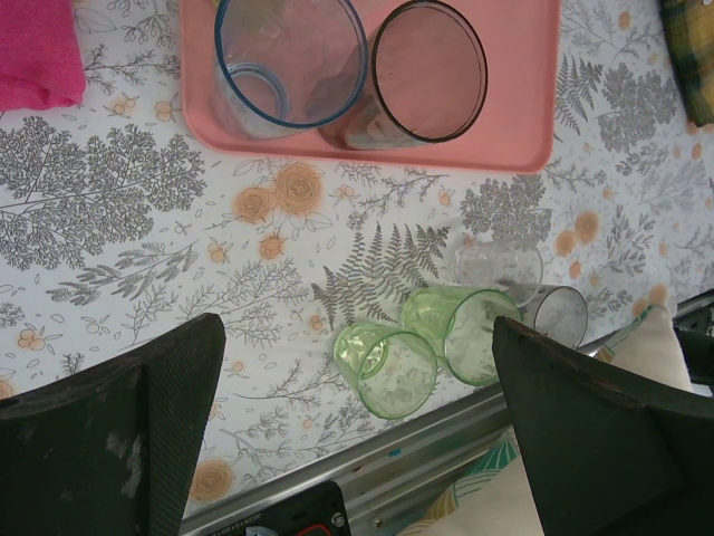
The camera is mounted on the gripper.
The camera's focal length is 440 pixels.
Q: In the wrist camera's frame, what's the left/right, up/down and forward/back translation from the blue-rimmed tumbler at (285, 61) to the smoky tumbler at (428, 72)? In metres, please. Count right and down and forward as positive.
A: (+0.104, +0.020, -0.026)
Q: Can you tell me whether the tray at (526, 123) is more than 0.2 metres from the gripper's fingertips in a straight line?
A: yes
